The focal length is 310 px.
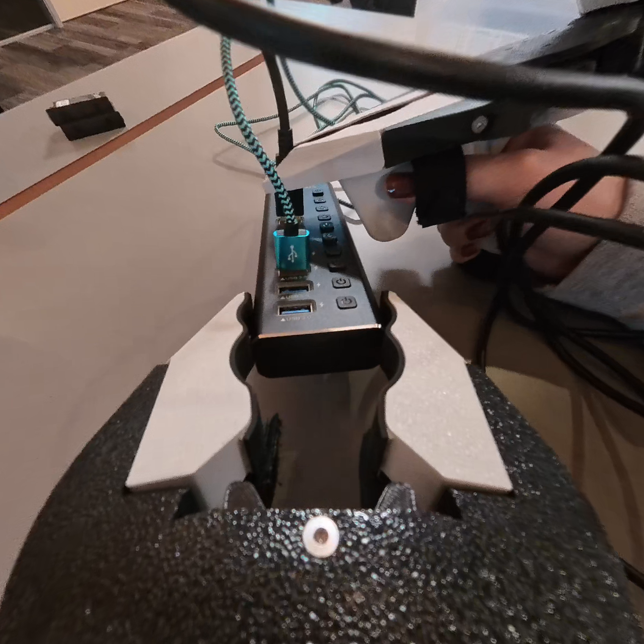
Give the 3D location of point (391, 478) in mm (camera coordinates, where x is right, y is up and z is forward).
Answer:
(17, -38, 75)

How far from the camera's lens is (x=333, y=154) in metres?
0.14

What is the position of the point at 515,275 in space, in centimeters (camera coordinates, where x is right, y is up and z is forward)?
(11.8, 2.9, 18.9)

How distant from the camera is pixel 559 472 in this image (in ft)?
0.21

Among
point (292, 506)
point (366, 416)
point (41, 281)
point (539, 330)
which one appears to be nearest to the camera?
point (292, 506)

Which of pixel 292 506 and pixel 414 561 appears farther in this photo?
pixel 292 506

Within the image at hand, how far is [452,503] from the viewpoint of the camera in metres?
0.06

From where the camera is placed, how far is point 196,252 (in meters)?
0.23

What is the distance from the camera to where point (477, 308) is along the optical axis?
19.6cm

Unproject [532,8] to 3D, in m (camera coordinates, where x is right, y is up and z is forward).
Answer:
(0.147, 0.219, 0.219)

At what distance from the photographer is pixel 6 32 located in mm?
2478

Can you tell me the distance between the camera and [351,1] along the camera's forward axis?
5.147 feet

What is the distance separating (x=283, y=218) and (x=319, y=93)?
0.28m

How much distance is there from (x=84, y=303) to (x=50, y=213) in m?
0.11

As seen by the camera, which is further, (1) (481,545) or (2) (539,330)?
(2) (539,330)

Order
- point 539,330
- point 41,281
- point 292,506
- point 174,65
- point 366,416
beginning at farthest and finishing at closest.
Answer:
point 174,65
point 41,281
point 539,330
point 366,416
point 292,506

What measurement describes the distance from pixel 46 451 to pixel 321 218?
18.4cm

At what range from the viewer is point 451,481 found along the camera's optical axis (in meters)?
0.06

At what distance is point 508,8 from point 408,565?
1.117 ft

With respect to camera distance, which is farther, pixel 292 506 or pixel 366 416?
pixel 366 416

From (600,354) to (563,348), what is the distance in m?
0.02

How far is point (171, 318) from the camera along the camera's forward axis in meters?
0.19
